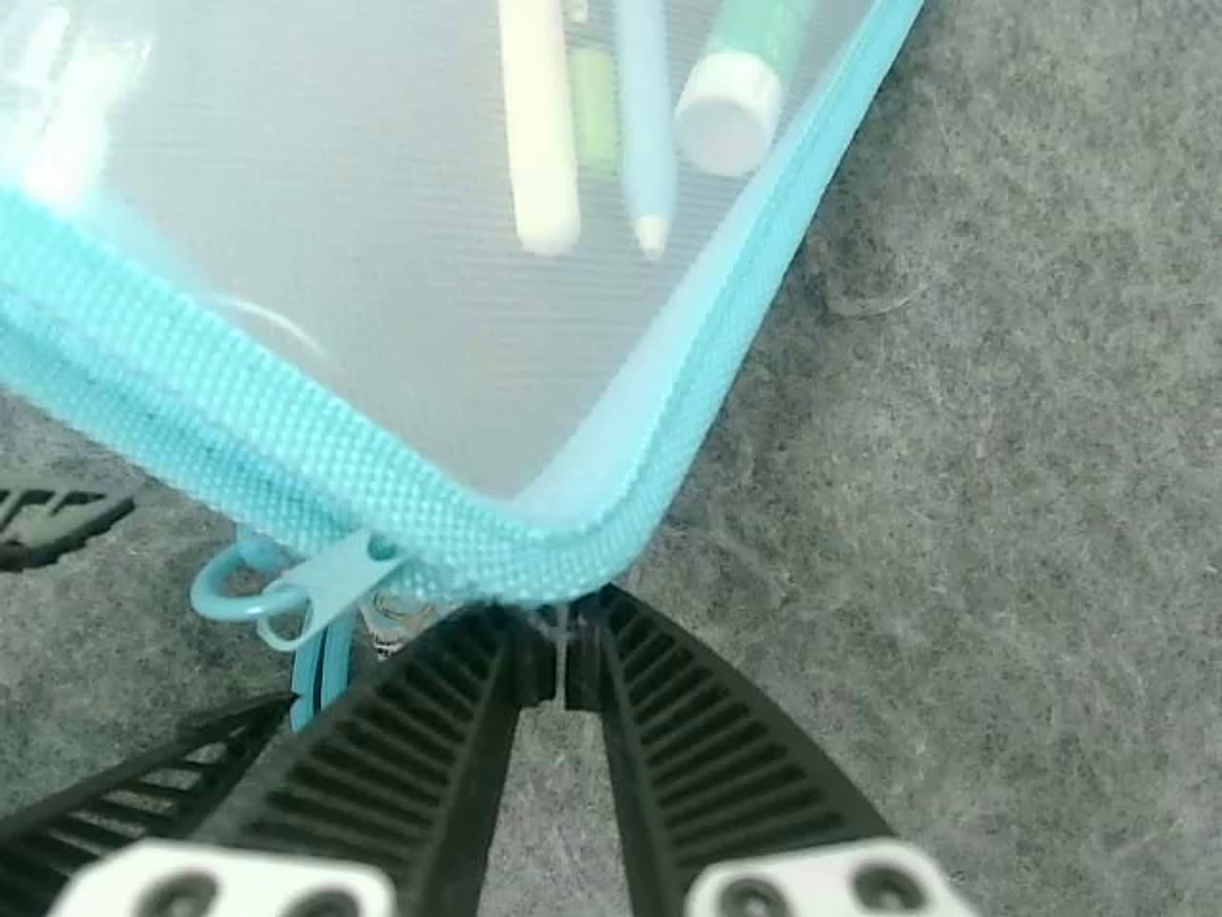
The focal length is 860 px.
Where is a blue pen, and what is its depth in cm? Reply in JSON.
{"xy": [640, 115], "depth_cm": 19.3}
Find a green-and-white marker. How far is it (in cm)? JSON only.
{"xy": [736, 86], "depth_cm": 19.3}
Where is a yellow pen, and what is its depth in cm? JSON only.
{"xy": [539, 134], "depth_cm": 19.1}
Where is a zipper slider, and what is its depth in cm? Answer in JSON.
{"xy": [327, 579], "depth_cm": 10.0}
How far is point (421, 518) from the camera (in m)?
0.099
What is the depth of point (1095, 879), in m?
0.222
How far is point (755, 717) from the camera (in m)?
0.097
